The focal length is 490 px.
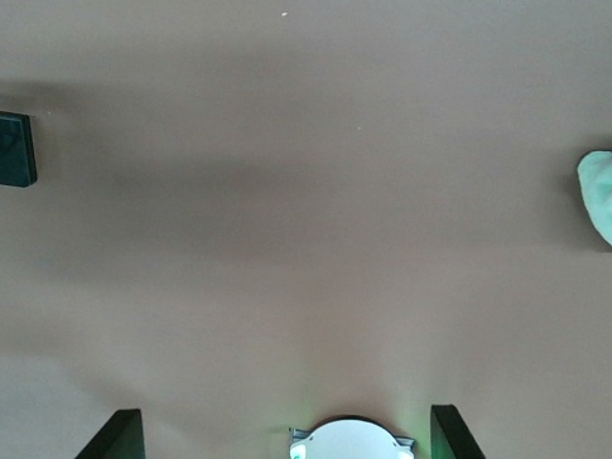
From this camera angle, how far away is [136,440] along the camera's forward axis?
0.148 m

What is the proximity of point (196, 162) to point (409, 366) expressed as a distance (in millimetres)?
392

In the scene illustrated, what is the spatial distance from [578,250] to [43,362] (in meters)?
0.746

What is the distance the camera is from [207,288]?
637 mm

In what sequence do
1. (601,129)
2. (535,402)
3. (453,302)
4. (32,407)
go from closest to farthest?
(601,129) < (453,302) < (535,402) < (32,407)

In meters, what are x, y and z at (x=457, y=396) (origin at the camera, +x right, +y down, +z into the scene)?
(0.216, 0.238, 0.683)

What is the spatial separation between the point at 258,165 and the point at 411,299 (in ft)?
0.842

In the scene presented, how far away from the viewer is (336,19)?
19.03 inches

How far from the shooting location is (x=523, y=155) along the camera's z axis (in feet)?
1.723

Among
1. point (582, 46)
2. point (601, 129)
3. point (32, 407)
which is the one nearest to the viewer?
point (582, 46)

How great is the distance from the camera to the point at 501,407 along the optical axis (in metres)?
0.686

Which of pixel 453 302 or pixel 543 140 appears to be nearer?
pixel 543 140

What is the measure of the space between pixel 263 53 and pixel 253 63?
0.015 m

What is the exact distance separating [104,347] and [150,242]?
0.196 meters

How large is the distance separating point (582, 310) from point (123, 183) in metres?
0.588

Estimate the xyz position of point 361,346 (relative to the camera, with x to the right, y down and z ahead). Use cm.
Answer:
(7.6, 15.8, 65.8)

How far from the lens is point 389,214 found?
570 millimetres

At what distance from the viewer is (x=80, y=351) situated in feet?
2.309

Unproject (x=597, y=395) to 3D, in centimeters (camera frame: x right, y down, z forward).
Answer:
(40.8, 23.2, 66.2)

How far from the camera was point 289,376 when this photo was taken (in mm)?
692

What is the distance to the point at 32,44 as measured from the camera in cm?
52.0

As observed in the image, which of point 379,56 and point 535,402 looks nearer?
point 379,56

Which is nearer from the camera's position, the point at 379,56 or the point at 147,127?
the point at 379,56
